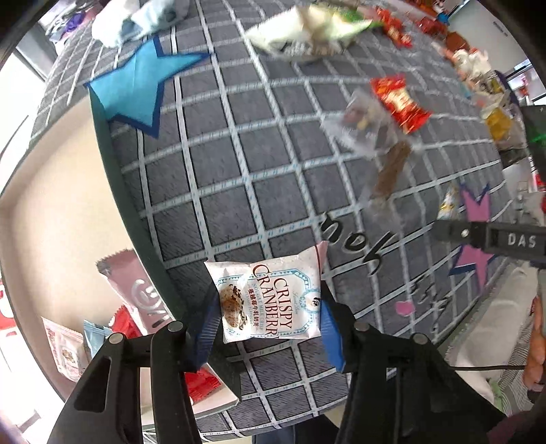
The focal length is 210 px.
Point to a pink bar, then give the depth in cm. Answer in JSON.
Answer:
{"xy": [136, 290], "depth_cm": 11.1}

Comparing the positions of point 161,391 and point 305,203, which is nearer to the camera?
point 161,391

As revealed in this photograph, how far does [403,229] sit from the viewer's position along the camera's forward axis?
0.159 m

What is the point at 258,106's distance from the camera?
0.149m

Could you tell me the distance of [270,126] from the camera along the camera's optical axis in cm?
14.9

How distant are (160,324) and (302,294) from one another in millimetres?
92

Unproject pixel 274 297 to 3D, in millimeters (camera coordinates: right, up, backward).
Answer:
(3, -32, -100)

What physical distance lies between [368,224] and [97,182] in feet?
0.737

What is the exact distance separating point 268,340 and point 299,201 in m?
0.104

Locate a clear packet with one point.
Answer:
(358, 126)

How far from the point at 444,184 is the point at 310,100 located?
17.5 cm

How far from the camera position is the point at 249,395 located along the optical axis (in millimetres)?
135

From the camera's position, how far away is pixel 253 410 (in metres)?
0.133

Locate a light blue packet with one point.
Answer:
[93, 337]

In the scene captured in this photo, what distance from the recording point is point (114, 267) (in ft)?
0.353

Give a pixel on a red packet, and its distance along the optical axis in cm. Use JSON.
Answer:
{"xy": [201, 382], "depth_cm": 12.2}

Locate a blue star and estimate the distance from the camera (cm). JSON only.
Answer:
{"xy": [140, 81], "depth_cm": 13.7}

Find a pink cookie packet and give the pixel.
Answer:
(63, 348)

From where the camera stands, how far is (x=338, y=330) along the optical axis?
74mm

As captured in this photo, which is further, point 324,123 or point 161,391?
point 324,123

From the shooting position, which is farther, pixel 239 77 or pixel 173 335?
pixel 239 77

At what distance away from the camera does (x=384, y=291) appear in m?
0.153

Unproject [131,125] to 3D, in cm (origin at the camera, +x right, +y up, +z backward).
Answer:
(-11.9, 9.3, -13.5)
